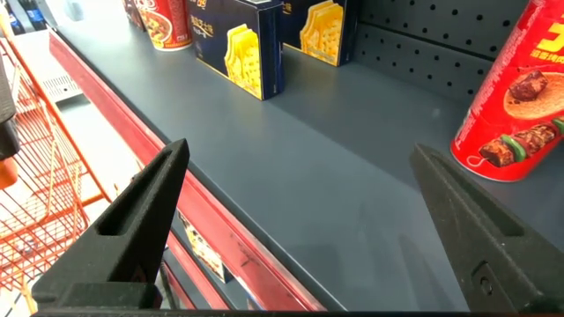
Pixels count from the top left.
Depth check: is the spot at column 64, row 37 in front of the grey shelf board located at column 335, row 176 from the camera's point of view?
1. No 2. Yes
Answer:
1
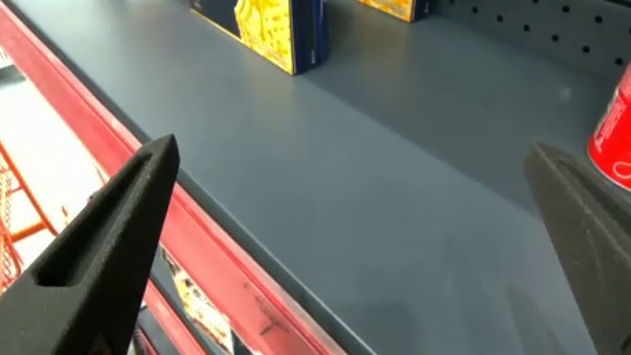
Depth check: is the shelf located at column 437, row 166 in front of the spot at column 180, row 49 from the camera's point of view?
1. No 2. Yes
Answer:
2
